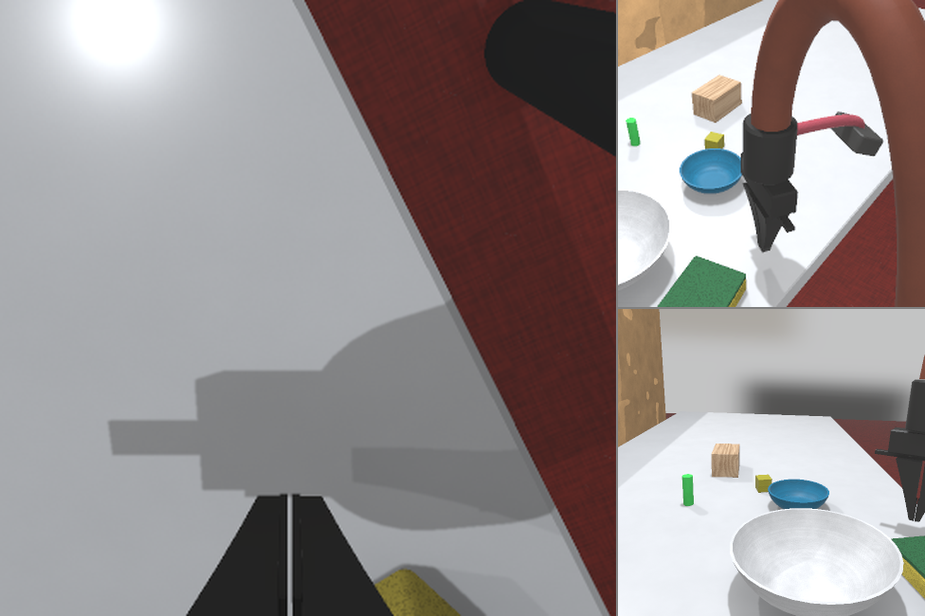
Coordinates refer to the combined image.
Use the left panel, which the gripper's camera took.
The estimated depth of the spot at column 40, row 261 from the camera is 16.2 centimetres.
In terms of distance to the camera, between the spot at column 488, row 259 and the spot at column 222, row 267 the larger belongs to the spot at column 488, row 259.
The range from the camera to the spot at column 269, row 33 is 14.3 centimetres.
